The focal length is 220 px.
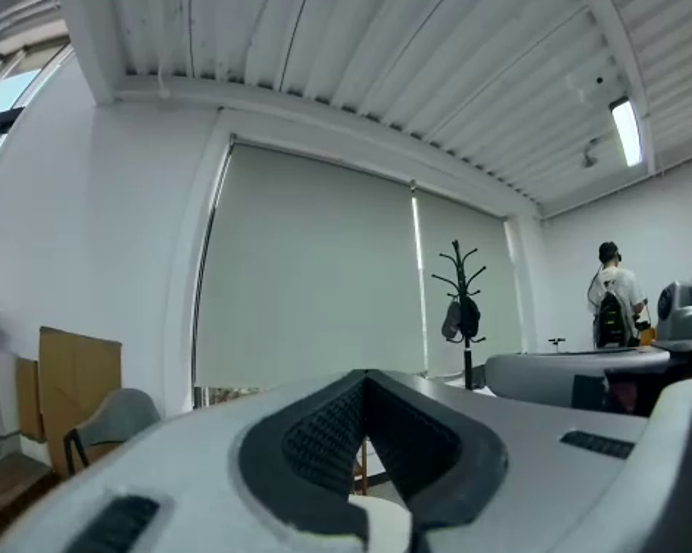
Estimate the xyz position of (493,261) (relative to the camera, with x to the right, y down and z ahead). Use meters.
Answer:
(1.915, -0.185, 2.533)

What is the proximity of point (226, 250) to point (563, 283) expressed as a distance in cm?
455.6

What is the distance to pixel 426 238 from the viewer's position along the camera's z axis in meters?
2.130

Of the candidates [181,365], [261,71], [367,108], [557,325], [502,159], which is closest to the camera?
[181,365]

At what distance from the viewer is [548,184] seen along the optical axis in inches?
94.60

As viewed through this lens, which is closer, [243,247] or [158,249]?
[158,249]

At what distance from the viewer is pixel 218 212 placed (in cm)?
146.6

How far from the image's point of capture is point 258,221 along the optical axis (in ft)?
5.133

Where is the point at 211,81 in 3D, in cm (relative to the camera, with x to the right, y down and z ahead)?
(-113.0, -155.4, 129.4)

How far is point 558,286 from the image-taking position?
9.064 ft

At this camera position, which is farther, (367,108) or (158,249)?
(367,108)

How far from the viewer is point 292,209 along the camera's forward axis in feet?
5.491

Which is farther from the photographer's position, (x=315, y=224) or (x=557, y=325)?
(x=557, y=325)

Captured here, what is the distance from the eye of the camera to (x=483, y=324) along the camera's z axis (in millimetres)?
2232

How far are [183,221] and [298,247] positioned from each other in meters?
0.794

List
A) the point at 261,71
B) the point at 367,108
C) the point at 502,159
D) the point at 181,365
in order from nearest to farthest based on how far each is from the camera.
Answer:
the point at 181,365 → the point at 261,71 → the point at 367,108 → the point at 502,159

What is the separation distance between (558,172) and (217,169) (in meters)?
3.977

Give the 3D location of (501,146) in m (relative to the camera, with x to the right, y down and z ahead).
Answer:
(1.714, -1.446, 1.905)

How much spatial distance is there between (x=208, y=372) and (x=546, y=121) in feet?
11.776

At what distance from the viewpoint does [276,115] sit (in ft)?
5.048

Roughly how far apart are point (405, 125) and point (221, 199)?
1.772 meters

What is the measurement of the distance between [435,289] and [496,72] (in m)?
1.990

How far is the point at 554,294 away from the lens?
2.803 meters
